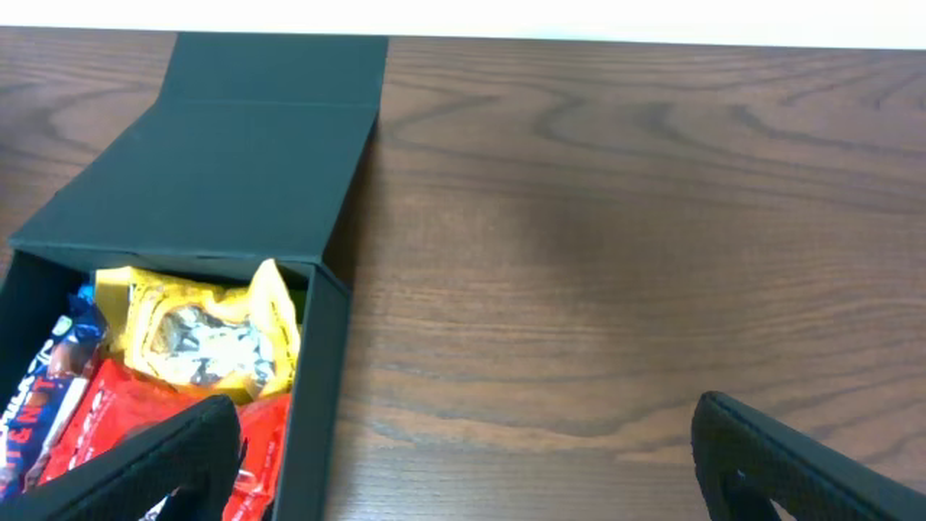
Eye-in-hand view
After exchanging the two side halves of this picture, would the left half contain the yellow packet at x=207, y=337? Format: JSON
Answer:
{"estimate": "no"}
If the two vertical halves of the frame changed places, would the part of the box at x=210, y=194 be found to the right of the centre line? Format: JSON
Answer:
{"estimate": "yes"}
